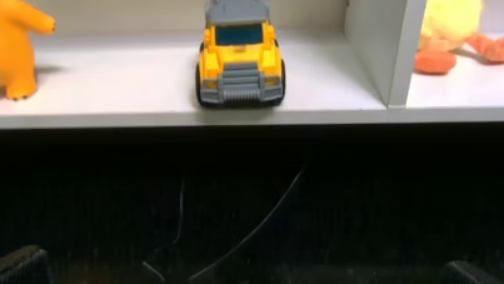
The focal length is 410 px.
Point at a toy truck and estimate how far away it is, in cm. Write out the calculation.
Location: (240, 76)
Edge pixels: (201, 47), (278, 45)
Span in the image = sqrt((278 - 201)**2 + (47 - 45)**2) = 77 px
Real span ~ 5.3 cm
Depth = focal length * real span / span in the image = 410 * 5.3 / 77 = 28.2 cm
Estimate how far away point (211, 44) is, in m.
0.278
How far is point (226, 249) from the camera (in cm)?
30.8
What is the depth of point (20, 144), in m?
0.459
